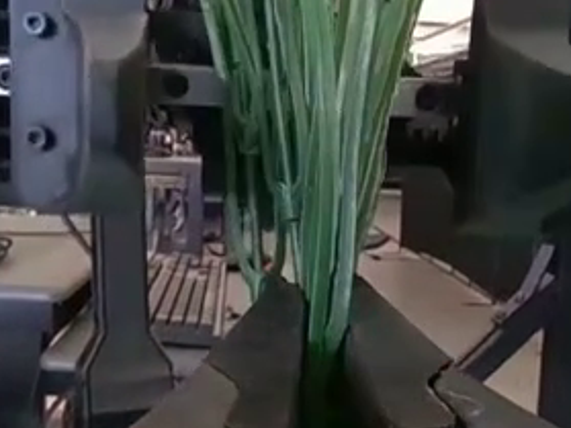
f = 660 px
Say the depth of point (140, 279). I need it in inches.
From the viewpoint of this photo, point (140, 279) is 20.5 inches away.
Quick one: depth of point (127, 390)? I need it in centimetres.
The camera sees point (127, 390) at a depth of 48.6 centimetres.
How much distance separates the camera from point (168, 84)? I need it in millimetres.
The depth of point (168, 84) is 154 millimetres.
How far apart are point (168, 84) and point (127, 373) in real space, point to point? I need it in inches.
In the real scene, point (168, 84) and point (127, 373) are separated by 15.0 inches, point to point.
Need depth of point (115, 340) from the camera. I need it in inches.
Looking through the camera, point (115, 340) is about 19.8 inches away.
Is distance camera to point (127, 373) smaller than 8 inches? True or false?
false
